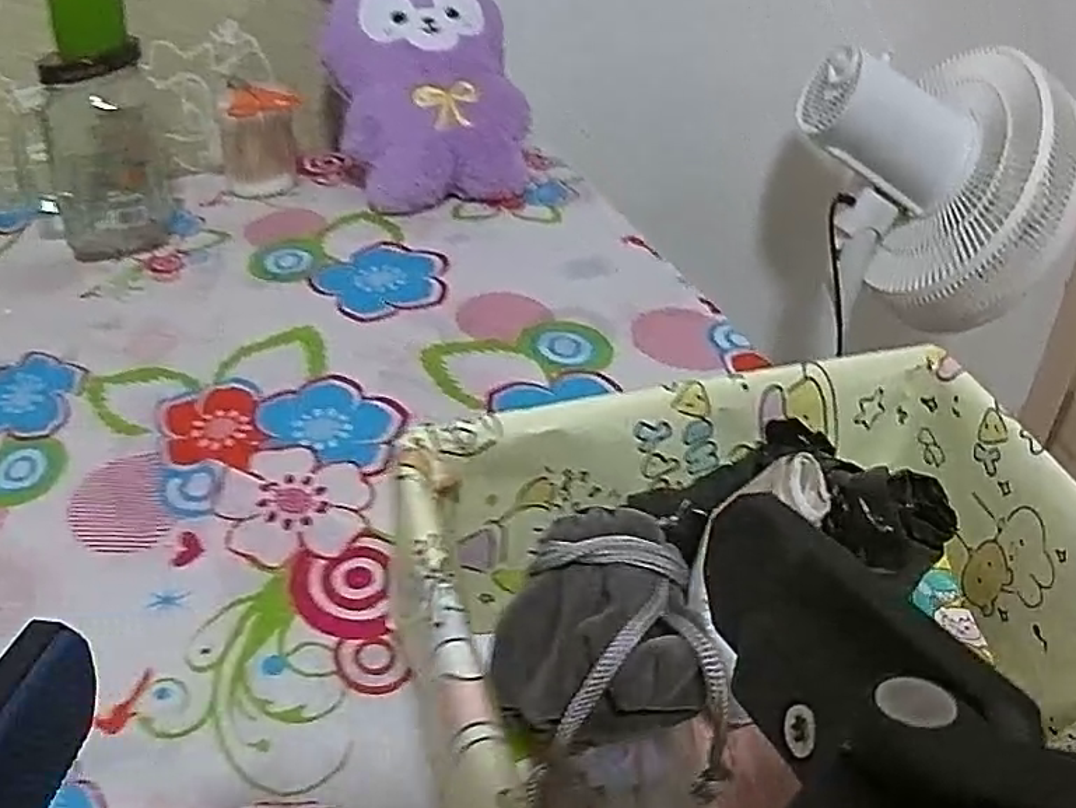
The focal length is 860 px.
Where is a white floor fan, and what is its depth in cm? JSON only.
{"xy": [968, 165], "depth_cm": 64.3}
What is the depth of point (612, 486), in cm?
25.4
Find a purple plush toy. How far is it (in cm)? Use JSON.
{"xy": [417, 39], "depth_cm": 56.5}
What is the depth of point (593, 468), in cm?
25.0
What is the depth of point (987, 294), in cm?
62.7
